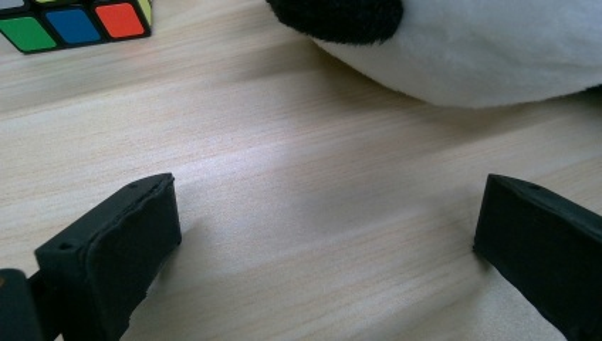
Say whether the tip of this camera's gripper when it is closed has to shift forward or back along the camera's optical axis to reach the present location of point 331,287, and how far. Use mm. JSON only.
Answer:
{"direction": "back", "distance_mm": 23}

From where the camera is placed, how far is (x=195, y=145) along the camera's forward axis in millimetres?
113

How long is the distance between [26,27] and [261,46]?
3.68 inches

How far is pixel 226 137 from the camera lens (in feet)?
0.38

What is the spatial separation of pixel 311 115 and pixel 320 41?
0.03 metres

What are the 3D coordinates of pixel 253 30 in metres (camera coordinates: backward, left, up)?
(-0.141, 0.022, 0.064)

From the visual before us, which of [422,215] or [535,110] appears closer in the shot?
[422,215]

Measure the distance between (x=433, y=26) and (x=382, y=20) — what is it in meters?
0.01

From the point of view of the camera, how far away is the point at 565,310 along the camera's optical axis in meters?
0.06

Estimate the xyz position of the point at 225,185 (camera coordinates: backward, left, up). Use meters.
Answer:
(-0.105, 0.026, -0.005)

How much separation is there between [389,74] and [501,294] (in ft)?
0.24

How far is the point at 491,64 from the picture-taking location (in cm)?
7.0

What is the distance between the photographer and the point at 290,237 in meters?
0.10

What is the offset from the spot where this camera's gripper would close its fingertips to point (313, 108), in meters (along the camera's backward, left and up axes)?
(-0.007, 0.005, 0.032)

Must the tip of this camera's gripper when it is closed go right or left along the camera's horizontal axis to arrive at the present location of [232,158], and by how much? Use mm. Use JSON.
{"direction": "left", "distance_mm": 34}

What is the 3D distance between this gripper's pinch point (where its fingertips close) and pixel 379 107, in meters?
0.04

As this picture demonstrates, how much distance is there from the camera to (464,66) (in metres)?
0.07

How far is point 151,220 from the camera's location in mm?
72

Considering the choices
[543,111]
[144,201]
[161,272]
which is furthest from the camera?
[543,111]

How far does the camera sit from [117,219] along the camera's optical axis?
0.06m

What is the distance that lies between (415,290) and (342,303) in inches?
0.86

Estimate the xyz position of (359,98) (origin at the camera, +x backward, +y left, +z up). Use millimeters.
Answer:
(-123, -23, 29)

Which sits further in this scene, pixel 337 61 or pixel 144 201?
pixel 337 61

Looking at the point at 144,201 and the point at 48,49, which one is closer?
the point at 144,201

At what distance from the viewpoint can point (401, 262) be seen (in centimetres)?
9.4

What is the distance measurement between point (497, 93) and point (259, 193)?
0.07 m

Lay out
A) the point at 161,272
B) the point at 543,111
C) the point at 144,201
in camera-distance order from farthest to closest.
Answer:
1. the point at 543,111
2. the point at 161,272
3. the point at 144,201
